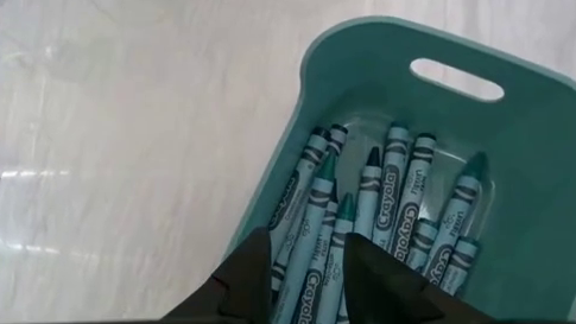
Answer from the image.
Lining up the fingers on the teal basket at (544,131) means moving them 86 mm right and 27 mm up.
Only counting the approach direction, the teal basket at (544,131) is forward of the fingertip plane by 37 mm.
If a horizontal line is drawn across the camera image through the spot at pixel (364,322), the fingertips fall above it.
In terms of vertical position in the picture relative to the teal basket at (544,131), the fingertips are further down.
